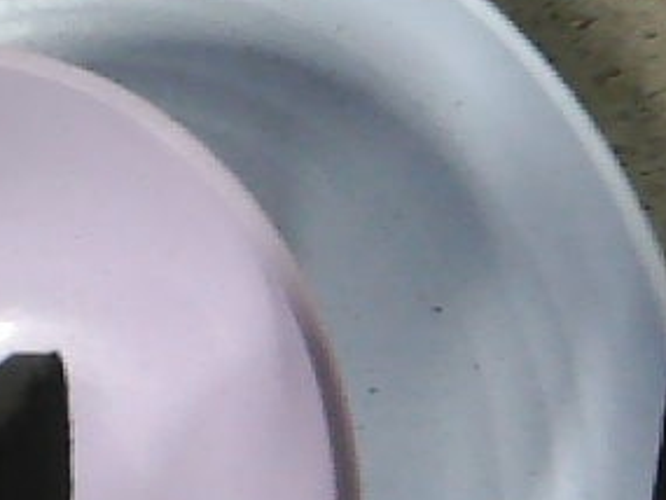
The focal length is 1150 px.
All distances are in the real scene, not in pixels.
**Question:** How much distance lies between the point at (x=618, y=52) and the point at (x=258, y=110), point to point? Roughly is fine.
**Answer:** Approx. 6 centimetres.

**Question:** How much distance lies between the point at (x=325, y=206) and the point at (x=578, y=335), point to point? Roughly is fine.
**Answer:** Approx. 5 centimetres.

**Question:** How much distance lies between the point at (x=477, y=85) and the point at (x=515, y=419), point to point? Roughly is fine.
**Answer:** Approx. 5 centimetres.

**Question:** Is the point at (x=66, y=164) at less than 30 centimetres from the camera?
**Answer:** Yes.

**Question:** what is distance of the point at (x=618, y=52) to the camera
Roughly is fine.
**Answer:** Approx. 20 centimetres.

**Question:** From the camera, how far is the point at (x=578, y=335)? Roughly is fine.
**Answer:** Approx. 17 centimetres.

